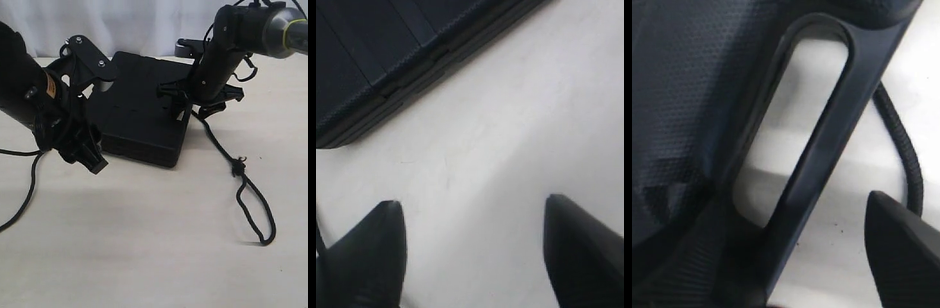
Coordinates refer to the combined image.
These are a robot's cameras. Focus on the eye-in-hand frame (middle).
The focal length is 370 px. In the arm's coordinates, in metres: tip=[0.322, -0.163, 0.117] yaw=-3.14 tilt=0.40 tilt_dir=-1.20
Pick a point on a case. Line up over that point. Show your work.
Case: at (342, 45)
Going straight down, the gripper lands at: (503, 191)
Offset right in the image ~ -0.092 m
Offset up in the image ~ 0.089 m
Image right, in the arm's axes = (cos(yaw), sin(yaw)) = (cos(-3.14), sin(-3.14)) = (-1.000, -0.002)
Image up, in the arm's axes = (-sin(yaw), cos(yaw)) = (0.002, -1.000)
Move = offset right * image right + offset up * image up = -0.092 * (-1.000, -0.002) + 0.089 * (0.002, -1.000) = (0.092, -0.089) m
Target = tip + move = (0.322, -0.163) + (0.092, -0.089) = (0.414, -0.252) m
Distance to move = sqrt(0.092**2 + (-0.089)**2) = 0.128 m
Lined up to begin with (within 0.02 m)? 0.128 >= 0.02, so no
